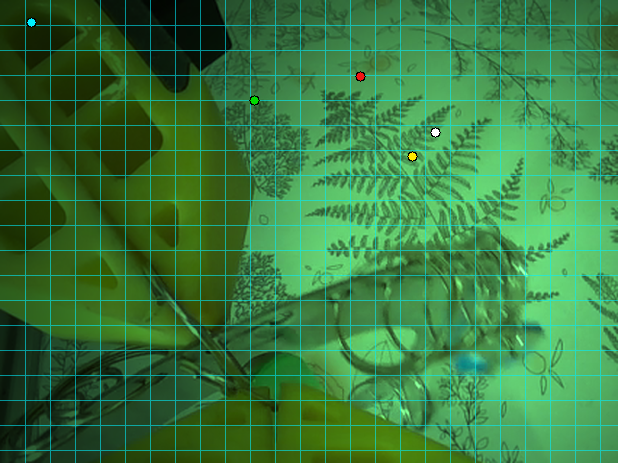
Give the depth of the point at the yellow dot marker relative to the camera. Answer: Approximately 11.0 inches.
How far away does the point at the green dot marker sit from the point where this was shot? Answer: Approximately 12.6 inches.
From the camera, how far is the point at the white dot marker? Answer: Approximately 11.2 inches.
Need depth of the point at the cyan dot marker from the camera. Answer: Approximately 3.5 inches.
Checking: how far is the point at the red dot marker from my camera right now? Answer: Approximately 12.4 inches.
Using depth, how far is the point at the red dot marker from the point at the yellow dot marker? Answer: Approximately 2.6 inches.
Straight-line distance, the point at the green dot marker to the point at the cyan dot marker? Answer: Approximately 9.3 inches.
